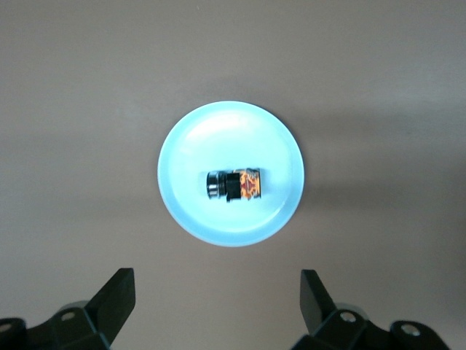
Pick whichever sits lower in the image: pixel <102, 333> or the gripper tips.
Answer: In the image, pixel <102, 333> appears lower than the gripper tips.
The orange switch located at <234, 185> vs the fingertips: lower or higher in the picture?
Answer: The orange switch located at <234, 185> is higher in the picture.
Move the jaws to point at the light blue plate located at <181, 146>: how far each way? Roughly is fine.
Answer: 59 mm to the left and 85 mm up.
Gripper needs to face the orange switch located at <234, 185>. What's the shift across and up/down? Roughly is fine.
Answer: Go 9 mm to the right and 37 mm up.
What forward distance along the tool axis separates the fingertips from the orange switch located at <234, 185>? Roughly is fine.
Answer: 184 mm from the fingertips.
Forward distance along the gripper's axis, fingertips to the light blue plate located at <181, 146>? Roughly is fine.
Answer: Roughly 209 mm.
